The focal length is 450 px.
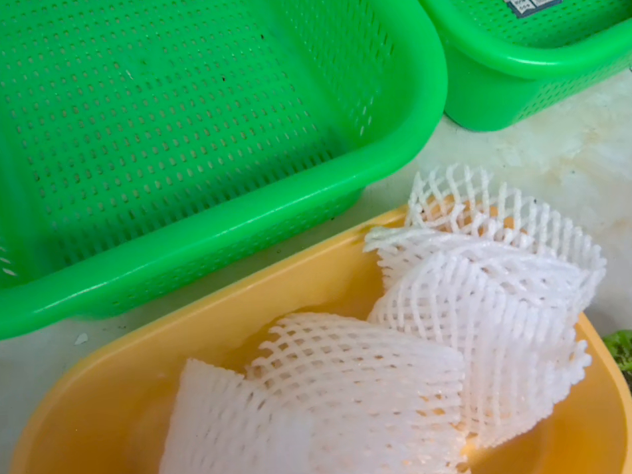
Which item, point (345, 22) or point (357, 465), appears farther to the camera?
point (345, 22)

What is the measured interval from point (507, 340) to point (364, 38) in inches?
7.25

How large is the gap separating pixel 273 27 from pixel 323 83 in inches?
2.54

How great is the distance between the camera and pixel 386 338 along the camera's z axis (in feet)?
0.64

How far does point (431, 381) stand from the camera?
0.592 ft

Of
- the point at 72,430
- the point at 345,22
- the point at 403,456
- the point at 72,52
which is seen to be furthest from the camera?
the point at 72,52

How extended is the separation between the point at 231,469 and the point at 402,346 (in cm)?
8.3

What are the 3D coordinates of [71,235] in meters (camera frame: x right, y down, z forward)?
(-0.137, 0.002, 0.294)

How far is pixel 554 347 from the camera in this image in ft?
0.53

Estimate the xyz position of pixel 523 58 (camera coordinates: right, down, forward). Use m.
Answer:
(0.109, -0.087, 0.228)

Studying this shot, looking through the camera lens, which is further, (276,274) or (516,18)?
(516,18)

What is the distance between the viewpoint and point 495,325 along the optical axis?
6.75 inches

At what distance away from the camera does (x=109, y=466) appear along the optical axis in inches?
8.80

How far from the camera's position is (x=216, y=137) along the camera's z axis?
1.059 feet

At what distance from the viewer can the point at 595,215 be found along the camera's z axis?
29.7 cm

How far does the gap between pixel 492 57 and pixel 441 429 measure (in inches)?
6.96

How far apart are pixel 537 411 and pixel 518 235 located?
0.236 ft

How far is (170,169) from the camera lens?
31.3 centimetres

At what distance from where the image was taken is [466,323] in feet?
0.58

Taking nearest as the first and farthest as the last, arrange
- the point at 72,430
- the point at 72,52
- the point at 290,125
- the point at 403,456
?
the point at 403,456, the point at 72,430, the point at 290,125, the point at 72,52

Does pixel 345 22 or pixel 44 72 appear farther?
pixel 44 72

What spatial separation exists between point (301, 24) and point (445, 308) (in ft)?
0.78

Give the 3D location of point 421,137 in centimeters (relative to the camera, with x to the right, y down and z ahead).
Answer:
(5.0, -4.3, 20.9)
